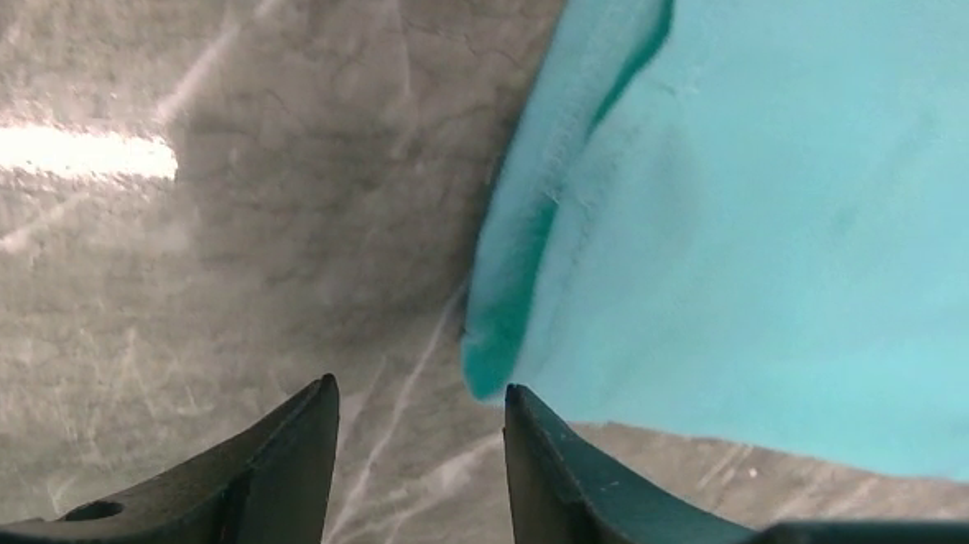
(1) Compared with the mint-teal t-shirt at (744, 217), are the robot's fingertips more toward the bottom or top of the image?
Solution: bottom
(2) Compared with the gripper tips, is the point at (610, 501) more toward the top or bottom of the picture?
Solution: bottom
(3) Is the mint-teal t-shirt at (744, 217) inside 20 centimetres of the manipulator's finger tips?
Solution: yes
